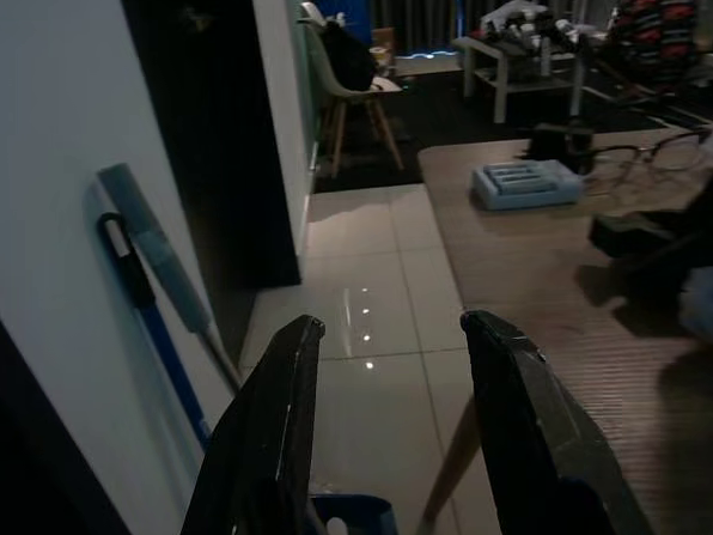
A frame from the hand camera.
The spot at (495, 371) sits 0.090 meters from the camera.
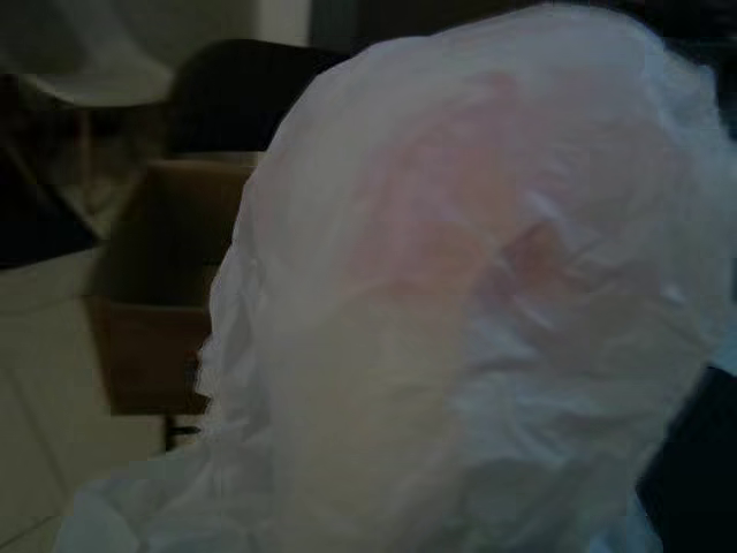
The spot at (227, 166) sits 0.661 meters from the camera.
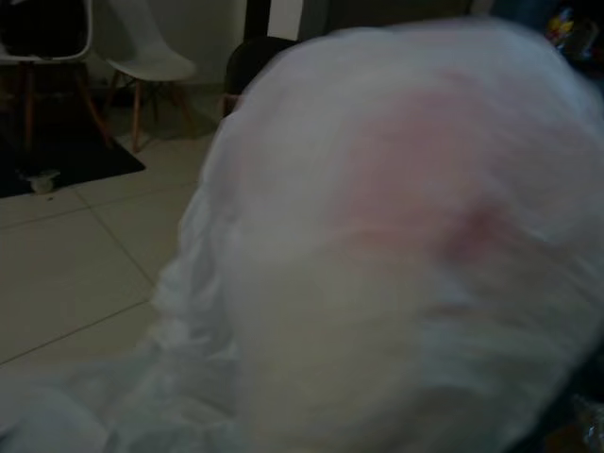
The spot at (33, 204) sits 1.375 meters from the camera.
